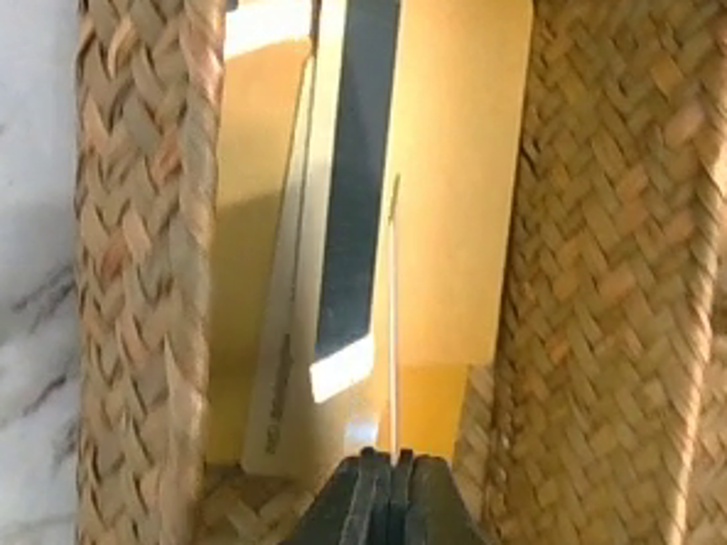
Question: What's the depth to the surface at (320, 244) in m?
Answer: 0.199

Question: Find out if the surface at (190, 533) is farther than 0.08 metres from the camera
Answer: Yes

Question: How much distance separates the camera from the surface at (202, 379) in m?
Answer: 0.131

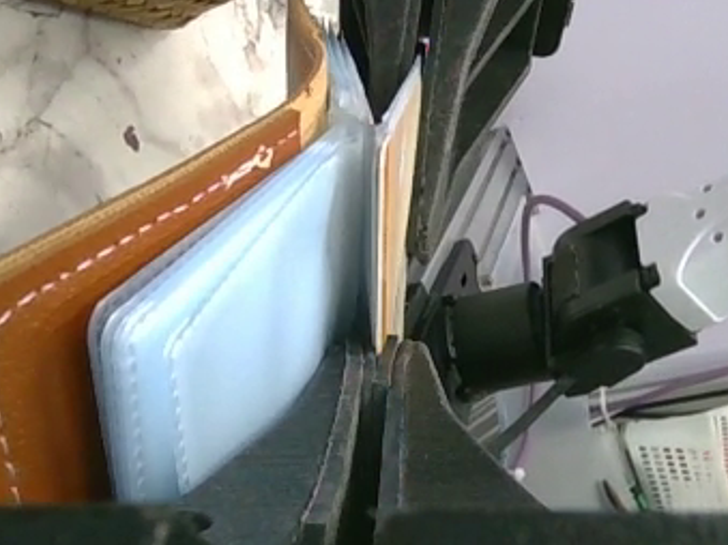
Question: What's the depth to the surface at (170, 325) in m?
Answer: 0.087

Question: Find out if the surface at (278, 494) is farther than 0.04 metres from the camera
Answer: Yes

Question: How much distance separates the camera from the surface at (308, 387) in m?
Answer: 0.119

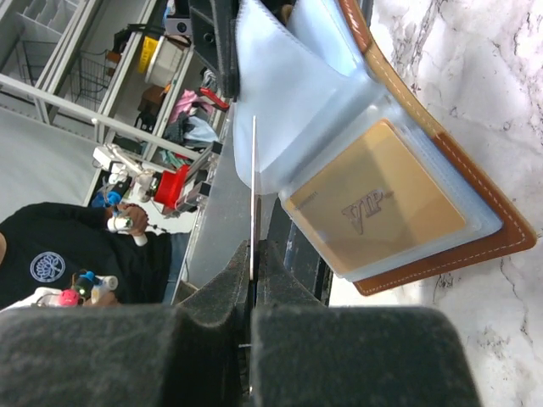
Question: What's the depth to the surface at (234, 45) in m?
Answer: 0.146

Question: Find out if the surface at (65, 89) is farther than 1 metre from the camera
Answer: Yes

Question: How much distance separates the camera from the surface at (85, 184) in m?
Answer: 2.414

